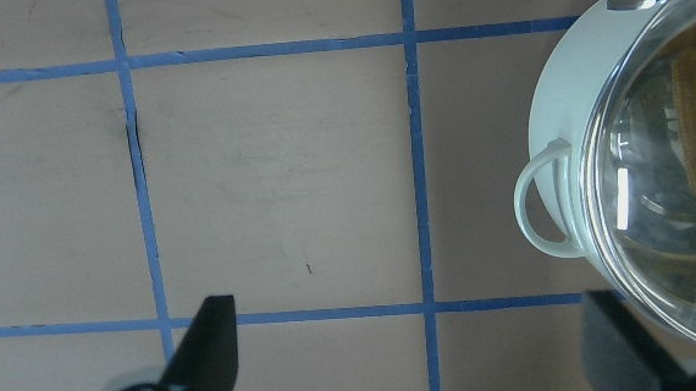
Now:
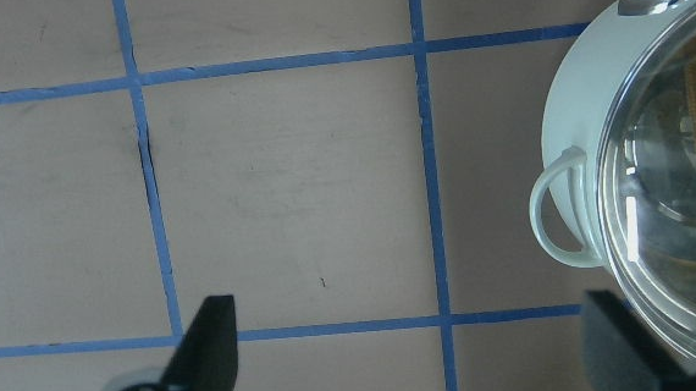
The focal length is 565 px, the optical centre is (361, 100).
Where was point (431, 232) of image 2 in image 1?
[417, 221]
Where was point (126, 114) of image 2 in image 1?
[114, 97]
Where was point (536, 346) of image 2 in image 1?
[518, 335]
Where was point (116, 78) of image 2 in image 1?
[105, 61]
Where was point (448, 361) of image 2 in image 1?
[431, 348]
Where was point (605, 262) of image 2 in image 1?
[587, 252]
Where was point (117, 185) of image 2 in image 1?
[104, 168]
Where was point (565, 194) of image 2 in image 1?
[550, 185]
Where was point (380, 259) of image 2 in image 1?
[366, 247]
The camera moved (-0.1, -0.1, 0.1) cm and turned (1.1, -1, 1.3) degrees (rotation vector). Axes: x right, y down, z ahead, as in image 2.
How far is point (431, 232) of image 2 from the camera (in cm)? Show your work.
Match in image 1: (417, 221)
Lens distortion: small
Corrected for the turn = (417, 221) rotated by (-1.1, 1, -1.3) degrees = (430, 231)
Shift in x = 430 - 431 = -1 px, too small to triangulate
Depth ≈ 47.7 cm
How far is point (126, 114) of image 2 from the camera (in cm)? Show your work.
Match in image 1: (114, 97)
Lens distortion: small
Corrected for the turn = (114, 97) rotated by (-1.1, 1, -1.3) degrees = (126, 113)
Shift in y = 113 - 114 = -1 px, too small to triangulate
Depth ≈ 47.7 cm
